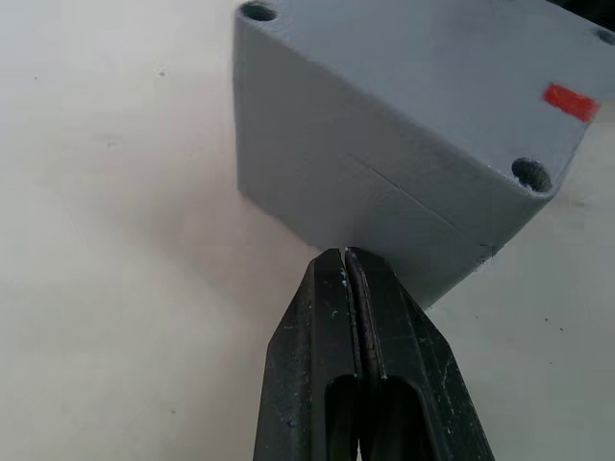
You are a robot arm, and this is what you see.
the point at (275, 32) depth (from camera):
69 millimetres
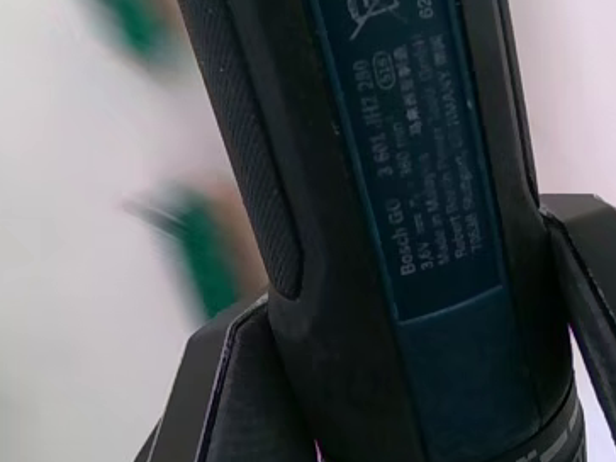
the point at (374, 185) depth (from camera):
63 millimetres
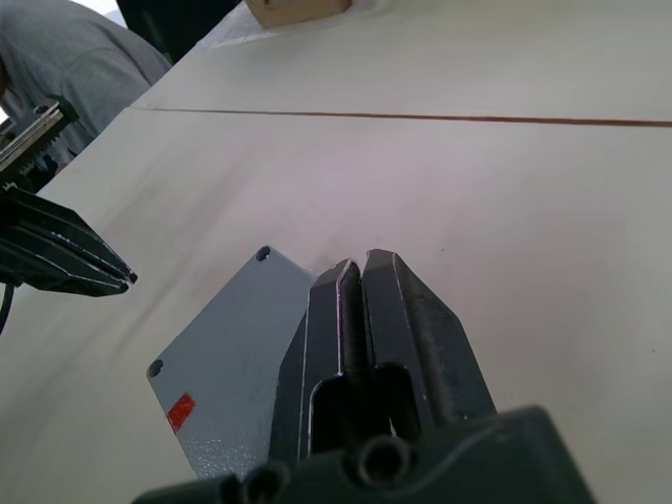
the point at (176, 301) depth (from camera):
259 millimetres
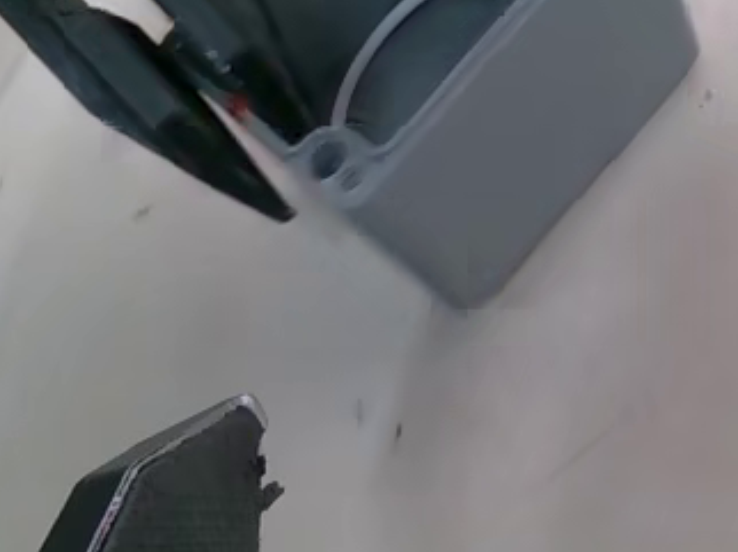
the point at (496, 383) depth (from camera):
165 millimetres
